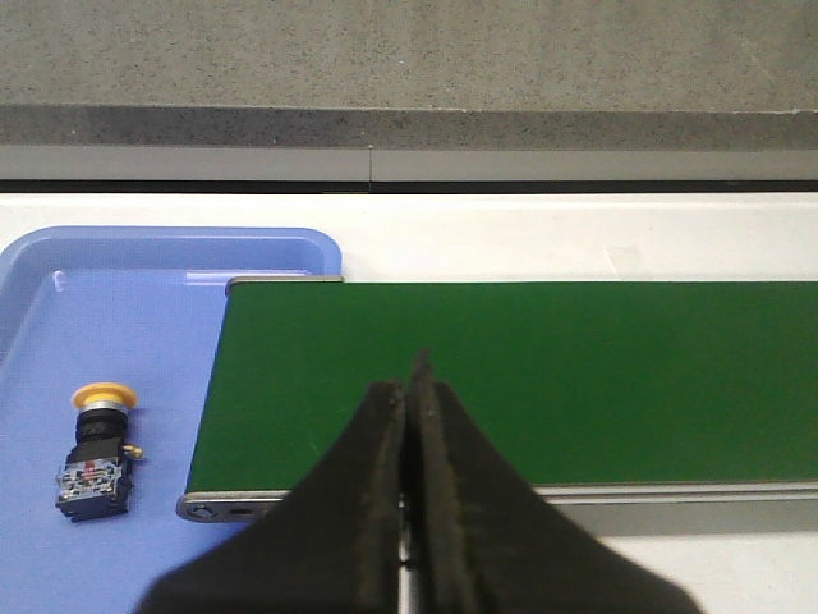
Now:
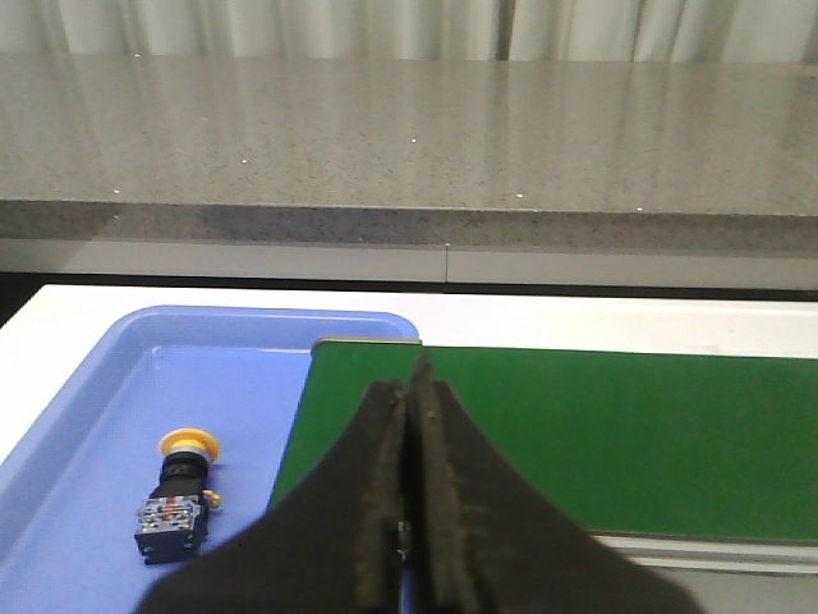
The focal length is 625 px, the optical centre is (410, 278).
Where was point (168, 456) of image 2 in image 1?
[82, 412]
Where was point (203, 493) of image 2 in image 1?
[124, 449]
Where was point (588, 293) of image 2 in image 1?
[516, 190]
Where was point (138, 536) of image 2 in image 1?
[60, 504]
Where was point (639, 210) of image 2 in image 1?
[572, 108]
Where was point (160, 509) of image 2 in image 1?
[79, 474]
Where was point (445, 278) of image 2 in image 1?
[369, 177]
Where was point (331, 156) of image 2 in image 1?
[235, 32]
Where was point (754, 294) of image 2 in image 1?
[678, 187]
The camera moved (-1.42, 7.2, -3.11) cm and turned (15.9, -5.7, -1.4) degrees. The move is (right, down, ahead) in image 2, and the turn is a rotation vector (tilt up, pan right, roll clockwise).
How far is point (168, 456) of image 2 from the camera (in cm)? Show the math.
Match in image 1: (82, 412)
Lens distortion: small
Corrected for the turn = (82, 412) rotated by (-15.9, 5.7, 1.4) degrees = (124, 590)
Parallax in y = 590 - 456 = 134 px
Pixels from centre = 590 - 278 = 312 px
Depth = (focal length * move down - pixels from centre * move ahead) / parallax = (625 * 7.2 - 312 * (-3.11)) / 134 = (4500 - (-970.32)) / 134 = 5470.32 / 134 = 40.8 cm
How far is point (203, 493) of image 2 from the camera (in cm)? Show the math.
Match in image 1: (124, 449)
Lens distortion: small
Corrected for the turn = (124, 449) rotated by (-15.9, 5.7, 1.4) degrees = (160, 637)
Parallax in y = 637 - 493 = 144 px
Pixels from centre = 637 - 278 = 359 px
Depth = (focal length * move down - pixels from centre * move ahead) / parallax = (625 * 7.2 - 359 * (-3.11)) / 144 = (4500 - (-1116.49)) / 144 = 5616.49 / 144 = 39.0 cm
